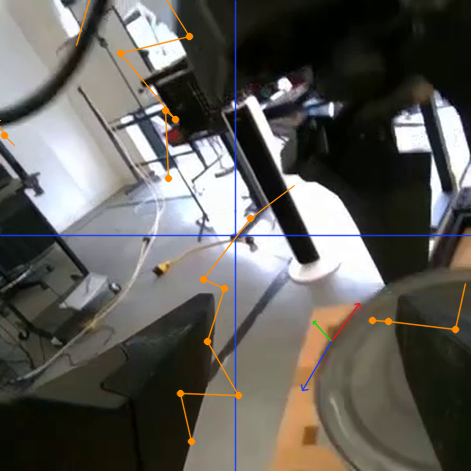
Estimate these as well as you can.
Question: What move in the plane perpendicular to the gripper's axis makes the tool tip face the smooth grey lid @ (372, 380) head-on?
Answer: Right: 0.023 meters, then down: 0.033 meters

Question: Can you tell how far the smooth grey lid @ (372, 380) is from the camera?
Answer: Roughly 0.136 meters

